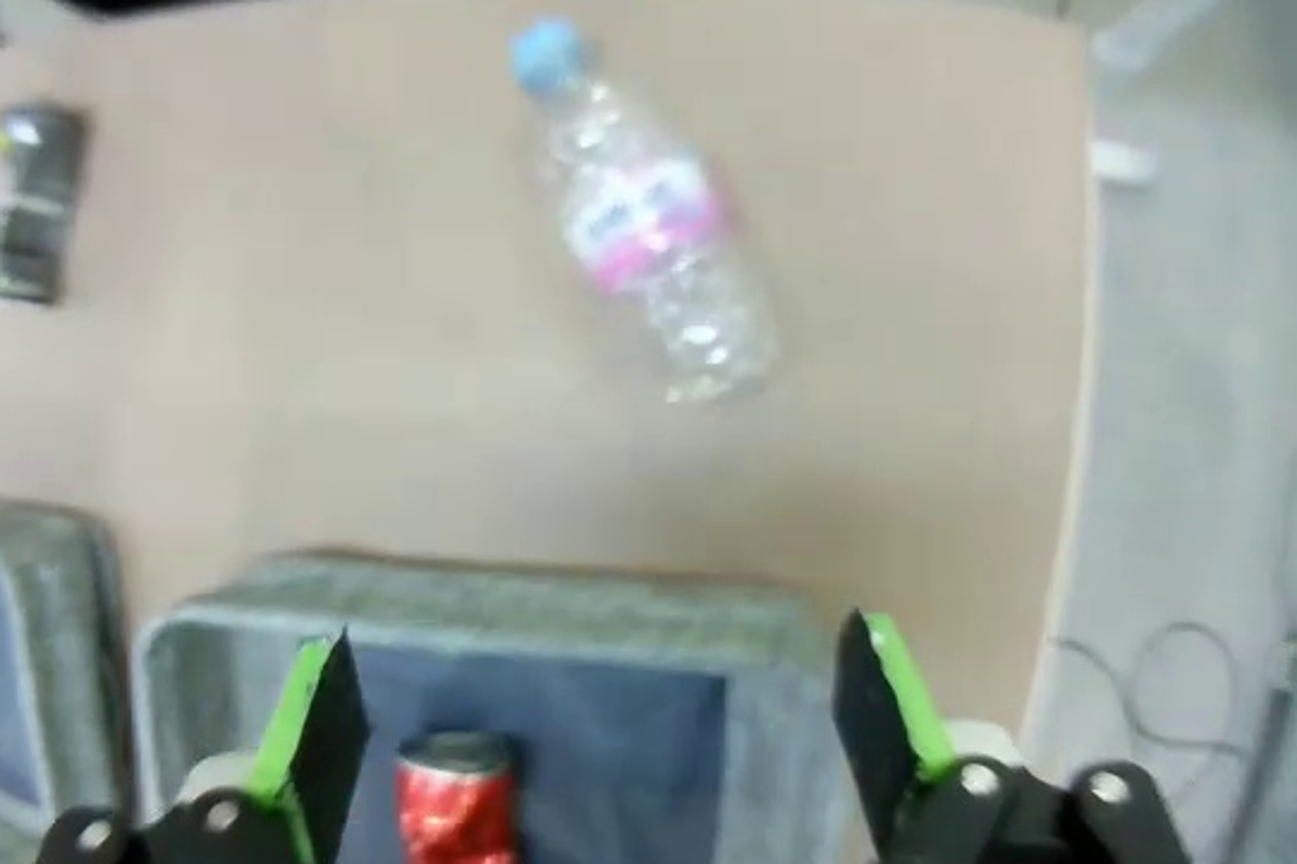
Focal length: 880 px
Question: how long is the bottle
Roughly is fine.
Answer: 7 in

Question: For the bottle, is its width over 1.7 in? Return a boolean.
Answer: True

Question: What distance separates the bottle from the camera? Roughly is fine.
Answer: 13 in

